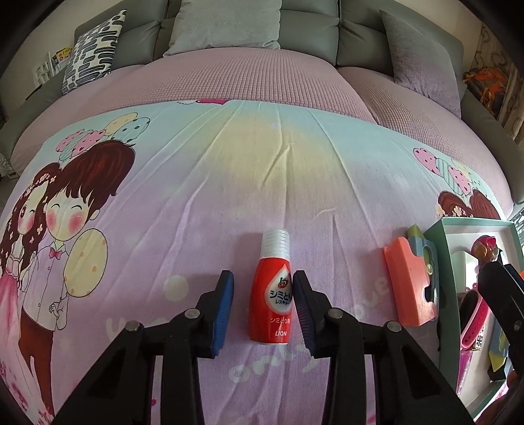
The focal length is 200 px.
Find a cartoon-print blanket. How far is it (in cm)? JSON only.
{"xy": [128, 214], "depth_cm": 14.5}
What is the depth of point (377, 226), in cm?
15.2
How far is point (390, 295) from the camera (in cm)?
12.4
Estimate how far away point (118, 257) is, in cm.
12.8
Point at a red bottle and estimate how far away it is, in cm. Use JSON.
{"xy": [270, 301], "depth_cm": 10.1}
